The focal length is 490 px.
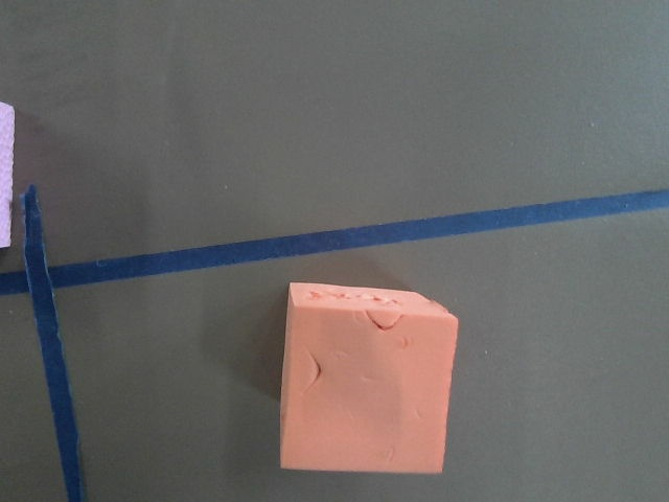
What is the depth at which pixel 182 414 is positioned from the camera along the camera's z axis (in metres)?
0.227

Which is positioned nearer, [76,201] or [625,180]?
[76,201]

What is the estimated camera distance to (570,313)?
24.7 cm

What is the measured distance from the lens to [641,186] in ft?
0.806

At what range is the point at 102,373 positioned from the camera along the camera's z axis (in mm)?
221

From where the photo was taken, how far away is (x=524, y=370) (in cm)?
24.7

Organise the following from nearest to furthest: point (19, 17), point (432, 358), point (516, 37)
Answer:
point (432, 358) → point (19, 17) → point (516, 37)

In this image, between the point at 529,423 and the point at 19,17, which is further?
the point at 529,423

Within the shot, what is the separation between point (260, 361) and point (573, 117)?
0.193 metres

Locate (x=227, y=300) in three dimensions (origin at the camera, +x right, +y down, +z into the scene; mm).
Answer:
(-50, 22, 226)

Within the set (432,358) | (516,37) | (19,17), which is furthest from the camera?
(516,37)

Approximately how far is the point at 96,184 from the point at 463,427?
8.25 inches

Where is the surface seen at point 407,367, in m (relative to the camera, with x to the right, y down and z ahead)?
(0.027, 0.042, 0.177)

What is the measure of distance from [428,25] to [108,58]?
0.145 meters

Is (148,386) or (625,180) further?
(625,180)

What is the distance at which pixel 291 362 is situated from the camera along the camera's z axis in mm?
173

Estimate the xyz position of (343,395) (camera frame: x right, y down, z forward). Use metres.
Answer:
(0.003, 0.052, 0.176)

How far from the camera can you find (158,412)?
0.741ft

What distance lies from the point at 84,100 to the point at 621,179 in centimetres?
25.8

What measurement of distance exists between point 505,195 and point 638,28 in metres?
0.106

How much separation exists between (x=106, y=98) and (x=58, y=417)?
145 millimetres

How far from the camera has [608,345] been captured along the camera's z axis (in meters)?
0.251

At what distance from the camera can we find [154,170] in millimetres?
217
